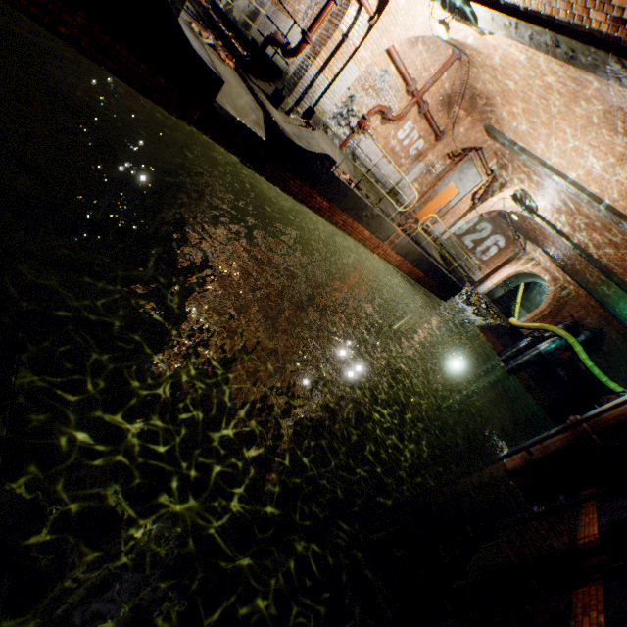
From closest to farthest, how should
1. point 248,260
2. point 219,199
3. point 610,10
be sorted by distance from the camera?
point 610,10
point 219,199
point 248,260

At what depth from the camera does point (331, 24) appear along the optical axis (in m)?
8.41

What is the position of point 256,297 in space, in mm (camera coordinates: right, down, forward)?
(-1982, -559, 10844)

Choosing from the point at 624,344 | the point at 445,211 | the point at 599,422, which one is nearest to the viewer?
the point at 599,422

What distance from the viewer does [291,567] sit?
6141 mm

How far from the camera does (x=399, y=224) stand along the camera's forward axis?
12.9 metres

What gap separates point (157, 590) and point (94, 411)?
10.1ft

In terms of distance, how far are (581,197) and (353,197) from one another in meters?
6.45

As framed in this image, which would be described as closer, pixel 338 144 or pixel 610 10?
pixel 610 10

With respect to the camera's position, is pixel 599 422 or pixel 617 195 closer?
pixel 599 422

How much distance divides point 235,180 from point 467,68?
807cm

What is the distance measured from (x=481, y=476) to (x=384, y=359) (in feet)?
32.3

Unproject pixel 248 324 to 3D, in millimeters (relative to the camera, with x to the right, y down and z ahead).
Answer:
(-2107, 364, 10141)

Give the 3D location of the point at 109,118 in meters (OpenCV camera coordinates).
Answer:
(-3.91, -3.74, 6.00)

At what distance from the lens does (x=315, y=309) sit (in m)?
13.3

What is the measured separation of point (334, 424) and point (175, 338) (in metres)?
5.85

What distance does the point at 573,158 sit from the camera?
8.41 metres

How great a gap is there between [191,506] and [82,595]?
1.90 m

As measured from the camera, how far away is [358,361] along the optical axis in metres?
14.4

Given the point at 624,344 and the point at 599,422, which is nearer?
the point at 599,422

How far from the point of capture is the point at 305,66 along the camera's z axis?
347 inches

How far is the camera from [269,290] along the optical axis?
11.4 metres

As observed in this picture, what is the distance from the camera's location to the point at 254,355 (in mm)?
9680
